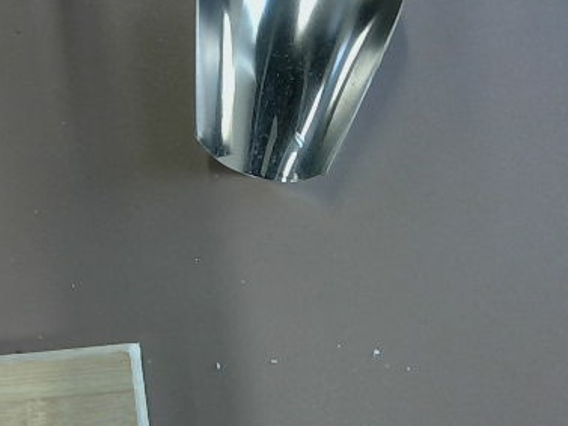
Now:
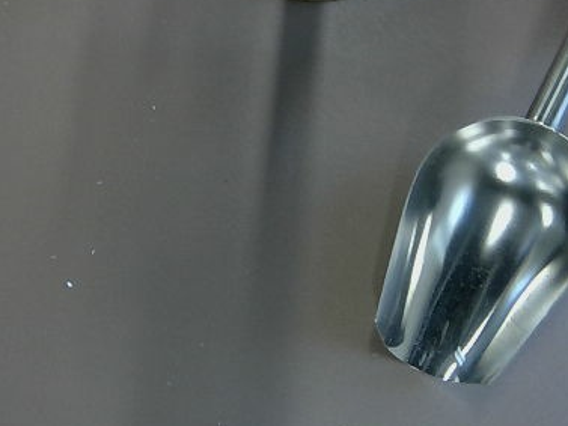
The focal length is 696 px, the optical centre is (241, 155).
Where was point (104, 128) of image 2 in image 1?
out of view
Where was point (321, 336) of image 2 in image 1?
[157, 170]
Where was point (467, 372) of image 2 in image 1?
[307, 166]
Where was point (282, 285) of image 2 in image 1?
[104, 127]
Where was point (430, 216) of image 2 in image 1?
[228, 7]
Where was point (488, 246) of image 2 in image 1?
[300, 25]
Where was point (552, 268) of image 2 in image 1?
[370, 31]
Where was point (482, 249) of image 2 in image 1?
[295, 30]
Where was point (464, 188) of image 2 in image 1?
out of view
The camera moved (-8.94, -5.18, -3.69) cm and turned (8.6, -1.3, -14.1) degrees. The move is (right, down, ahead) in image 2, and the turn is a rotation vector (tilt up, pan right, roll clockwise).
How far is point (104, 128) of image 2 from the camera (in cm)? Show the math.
In image 1: out of view, so can't triangulate
Estimated depth ~ 43.6 cm
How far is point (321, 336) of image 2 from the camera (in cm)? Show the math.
In image 1: (157, 170)
Lens distortion: small
Without the rotation = (157, 170) rotated by (-8.6, 1.3, 14.1) degrees = (158, 255)
Disparity in x = 158 - 321 = -163 px
Pixels from centre = 158 - 241 = -83 px
Depth = (focal length * move right - pixels from centre * move ahead) / disparity = (696 * (-8.94) - (-83) * (-3.69)) / (-163) = (-6222.24 - 306.27) / (-163) = -6528.51 / (-163) = 40.1 cm
